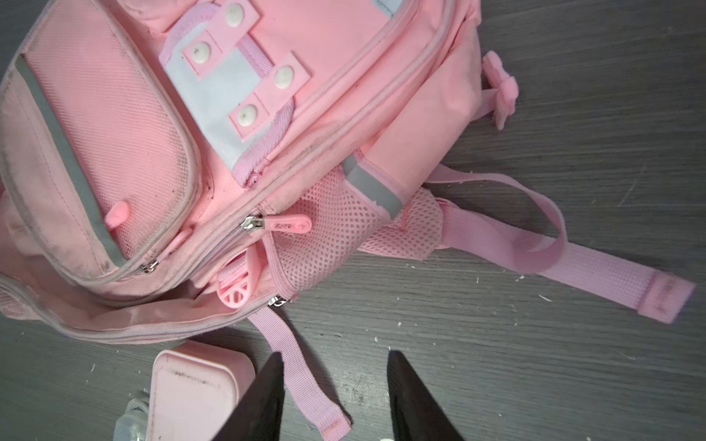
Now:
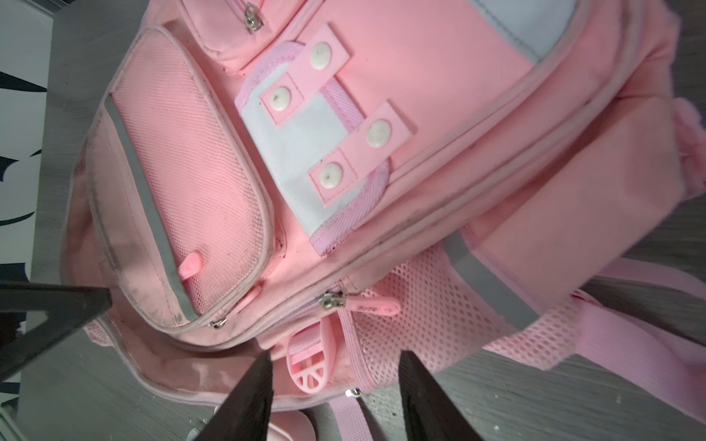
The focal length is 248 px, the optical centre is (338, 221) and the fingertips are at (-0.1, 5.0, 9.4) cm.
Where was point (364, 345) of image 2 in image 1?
[282, 257]
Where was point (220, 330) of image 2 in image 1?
[152, 277]
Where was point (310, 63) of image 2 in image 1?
[226, 21]
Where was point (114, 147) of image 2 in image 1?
[28, 108]
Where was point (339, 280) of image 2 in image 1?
[258, 204]
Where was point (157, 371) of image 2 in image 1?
[82, 322]
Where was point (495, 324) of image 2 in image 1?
[377, 215]
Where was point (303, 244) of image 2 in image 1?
[228, 183]
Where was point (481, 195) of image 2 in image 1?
[362, 120]
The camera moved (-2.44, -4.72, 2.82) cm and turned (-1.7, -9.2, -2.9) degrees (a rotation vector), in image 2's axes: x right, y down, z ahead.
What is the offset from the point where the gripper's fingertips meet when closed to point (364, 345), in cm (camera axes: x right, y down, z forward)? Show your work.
Match in image 1: (282, 257)
Lens distortion: small
Corrected for the turn = (282, 257) rotated by (1.7, 9.2, 2.9) degrees = (321, 247)
Parallax in y = 247 - 345 = -98 px
Pixels from centre = 247 - 221 = 26 px
Depth = (focal length * move down - pixels from centre * move ahead) / parallax = (248 * (-4.72) - 26 * 2.82) / (-98) = (-1170.56 - 73.32) / (-98) = -1243.88 / (-98) = 12.7 cm
Right of the camera ≈ 1.3 cm
Down from the camera ≈ 5.9 cm
From the fingertips = (right, down, depth) - fingertips = (1.3, 5.9, 12.7) - (-0.1, 5.0, 9.4) = (1.4, 0.9, 3.3) cm
Between the fingers? no
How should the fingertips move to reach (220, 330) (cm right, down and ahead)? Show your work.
Match in image 1: (152, 277)
Lens distortion: small
Corrected for the turn = (152, 277) rotated by (1.7, 9.2, 2.9) degrees = (207, 257)
Parallax in y = 257 - 330 = -73 px
Pixels from centre = 257 - 221 = 36 px
Depth = (focal length * move down - pixels from centre * move ahead) / parallax = (248 * (-4.72) - 36 * 2.82) / (-73) = (-1170.56 - 101.52) / (-73) = -1272.08 / (-73) = 17.4 cm
Right of the camera ≈ -8.2 cm
Down from the camera ≈ 7.2 cm
From the fingertips = (right, down, depth) - fingertips = (-8.2, 7.2, 17.4) - (-0.1, 5.0, 9.4) = (-8.1, 2.2, 8.0) cm
Between the fingers? no
